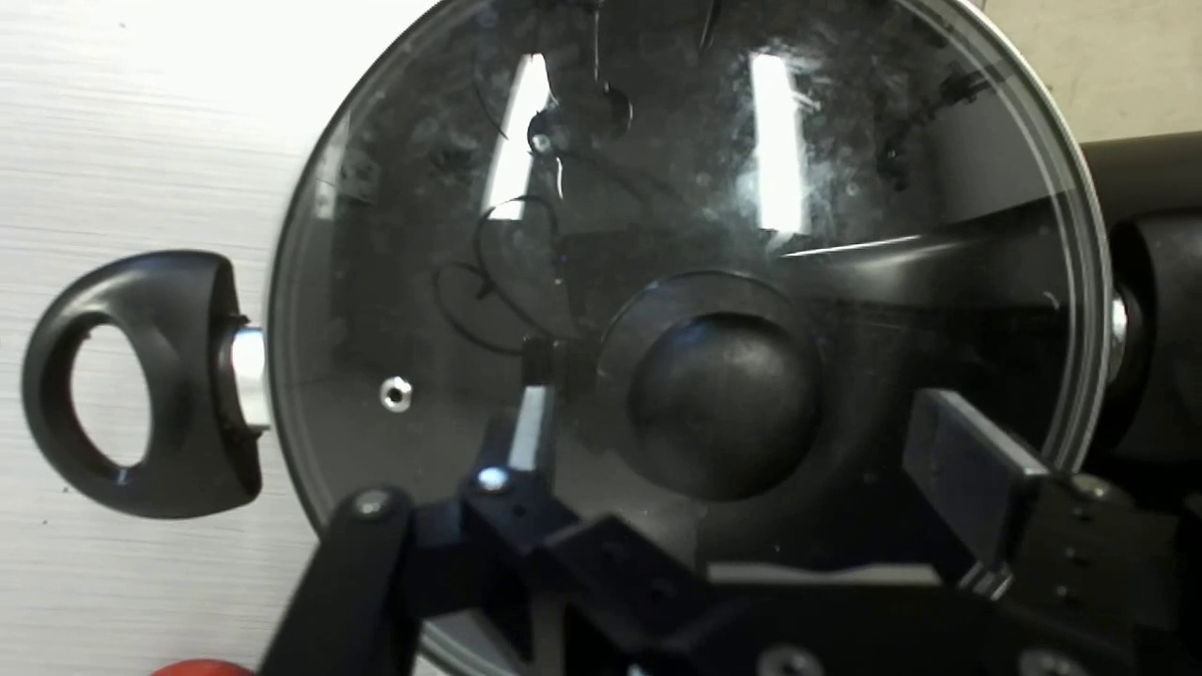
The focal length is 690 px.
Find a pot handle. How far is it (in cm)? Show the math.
Location: (182, 404)
Endpoints: (118, 261), (156, 518)
Span in pixels = sqrt((156 - 118)**2 + (518 - 261)**2) = 260 px
True span ~ 7.8 cm
Depth = focal length * true span / span in pixels = 690 * 7.8 / 260 = 20.7 cm
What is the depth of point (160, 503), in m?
0.210
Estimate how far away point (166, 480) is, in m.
0.210
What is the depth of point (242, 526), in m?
0.325
